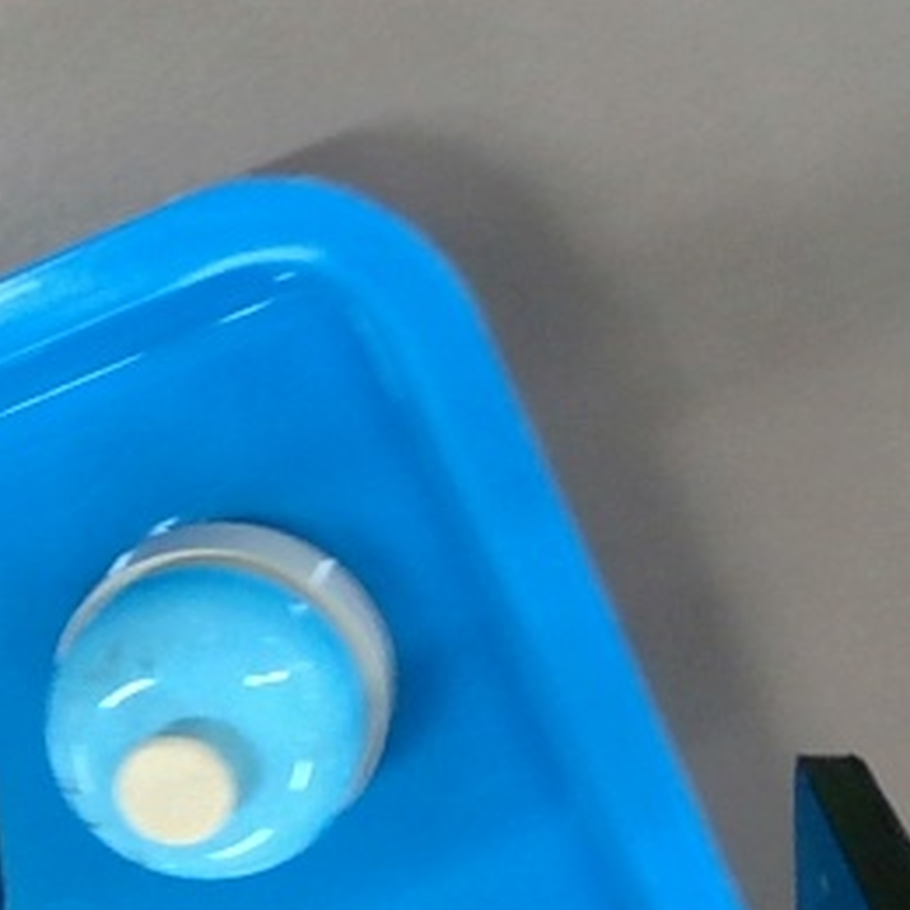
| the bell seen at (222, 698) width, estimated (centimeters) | 6.3 |
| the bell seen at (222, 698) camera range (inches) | 9.1 |
